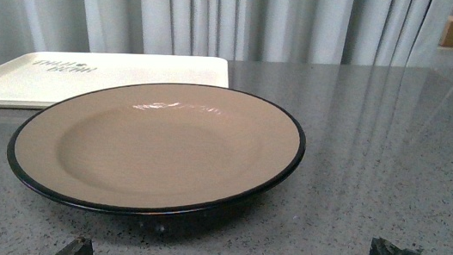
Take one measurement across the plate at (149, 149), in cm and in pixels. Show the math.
Real size ~ 20.8 cm
Edge pixels: (8, 149), (303, 149)
Size in pixels = 303 - 8 = 295 px
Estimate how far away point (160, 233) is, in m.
0.237
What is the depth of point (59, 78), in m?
0.551
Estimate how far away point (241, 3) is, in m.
0.631
